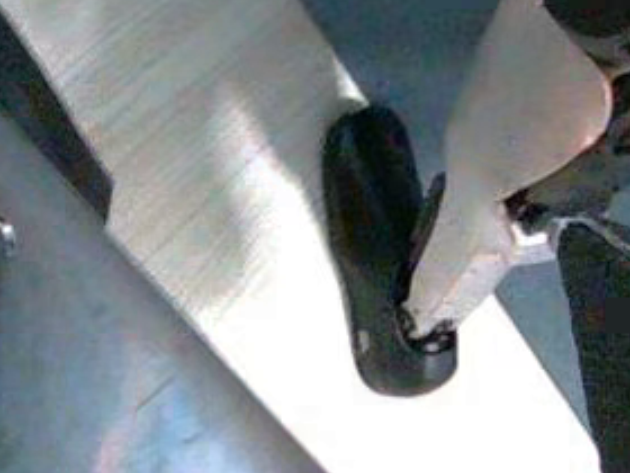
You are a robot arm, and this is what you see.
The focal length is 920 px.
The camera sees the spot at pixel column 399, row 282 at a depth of 62.6cm.
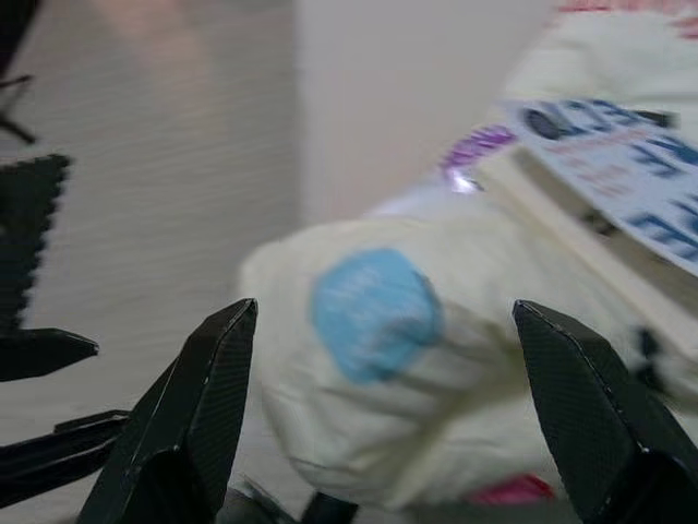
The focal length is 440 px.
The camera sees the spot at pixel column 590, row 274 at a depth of 23.4cm.
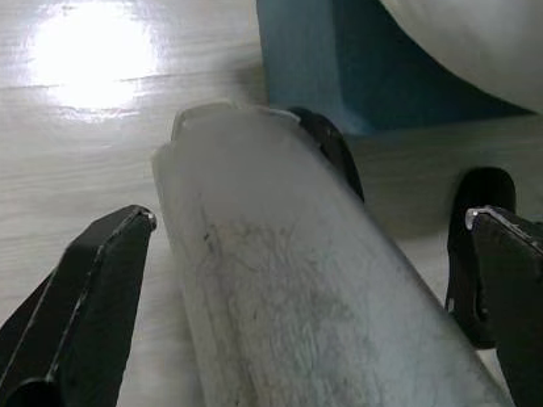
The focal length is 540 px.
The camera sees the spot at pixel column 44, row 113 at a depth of 50.9cm.
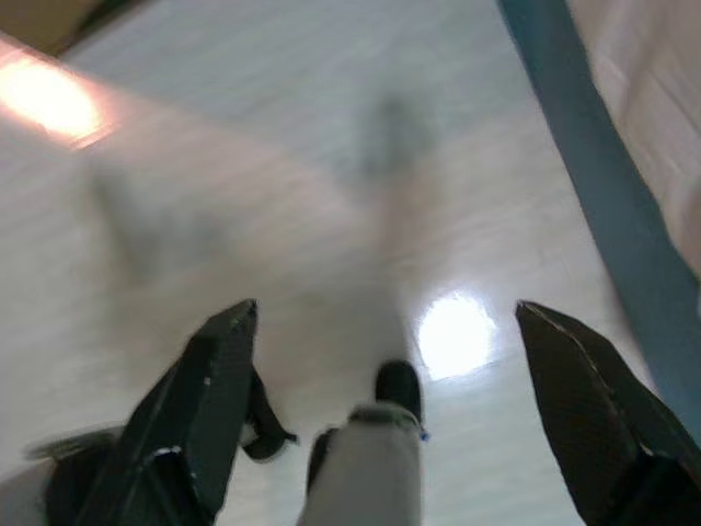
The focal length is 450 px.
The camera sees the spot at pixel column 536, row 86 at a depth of 57.0cm.
